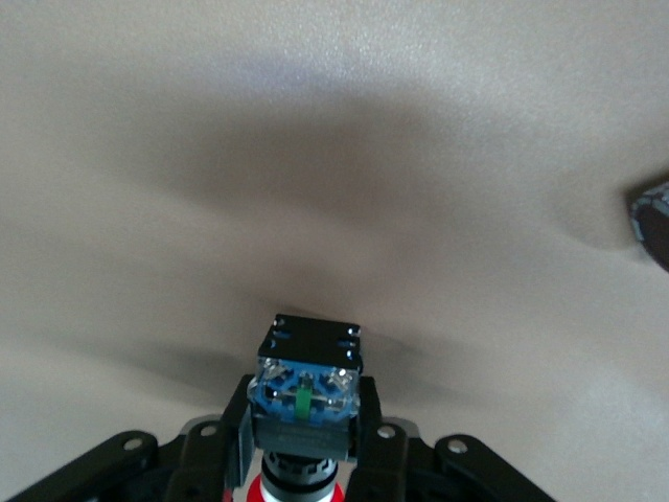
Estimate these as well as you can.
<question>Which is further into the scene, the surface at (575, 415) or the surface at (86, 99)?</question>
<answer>The surface at (575, 415)</answer>
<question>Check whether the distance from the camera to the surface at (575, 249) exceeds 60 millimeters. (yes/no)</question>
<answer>Yes</answer>
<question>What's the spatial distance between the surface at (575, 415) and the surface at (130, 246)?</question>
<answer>184 millimeters</answer>
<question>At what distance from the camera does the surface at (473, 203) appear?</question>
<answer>133 millimeters</answer>
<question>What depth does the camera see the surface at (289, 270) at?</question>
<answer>144 millimeters</answer>
